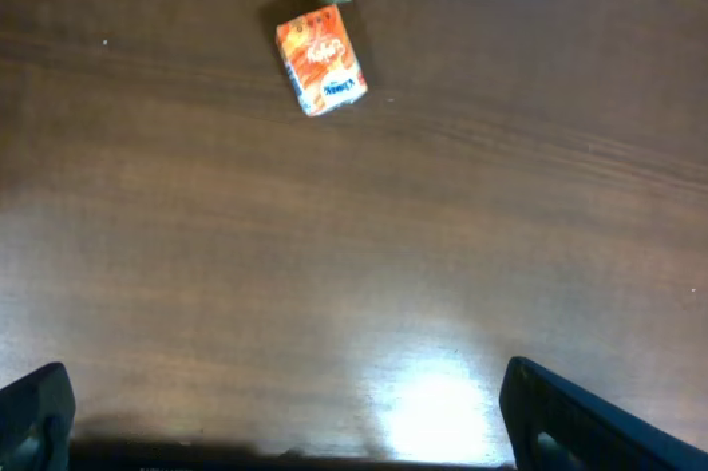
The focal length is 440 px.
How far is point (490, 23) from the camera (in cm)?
39.6
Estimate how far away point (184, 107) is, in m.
0.363
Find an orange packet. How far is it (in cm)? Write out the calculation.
Position in the image: (323, 67)
Edges: (303, 16), (338, 106)
Span in the image = √((338 − 303)² + (106 − 16)²) = 97 px
Physical span ≈ 7.5 cm
Distance from the camera = focal length × physical span ÷ span in the image = 440 × 7.5 ÷ 97 = 34.0 cm
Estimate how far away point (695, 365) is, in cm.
46.7
